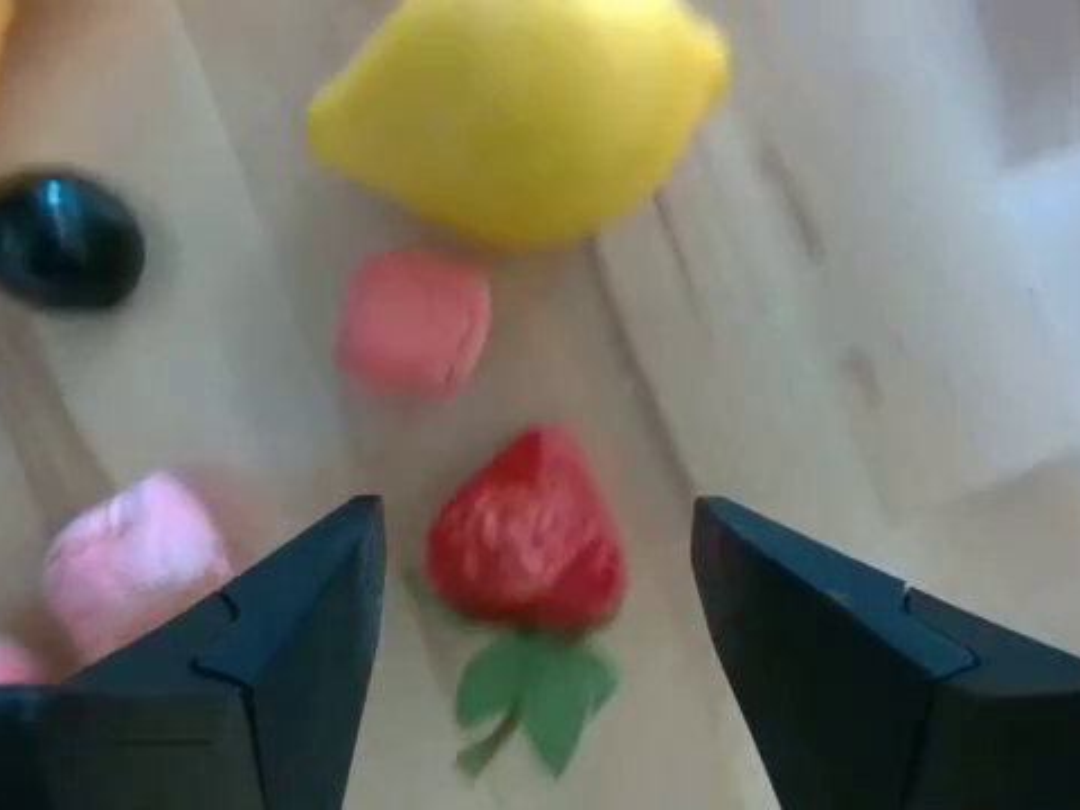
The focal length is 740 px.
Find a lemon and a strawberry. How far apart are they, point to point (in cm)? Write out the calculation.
Lemon: at (509, 111), depth: about 10.0 cm
Strawberry: at (525, 552), depth: about 10.6 cm
Difference in the image plane: about 6.1 cm
Depth difference = 10.6 - 10.0 = 0.6 cm
Straight-line distance = sqrt(difference in the image plane^2 + depth difference^2) = sqrt(6.1^2 + 0.6^2) = 6.1 cm
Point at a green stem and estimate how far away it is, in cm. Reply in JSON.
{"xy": [480, 752], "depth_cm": 13.3}
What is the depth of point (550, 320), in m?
0.14
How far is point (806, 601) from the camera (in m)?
0.08
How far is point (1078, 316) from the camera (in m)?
0.14
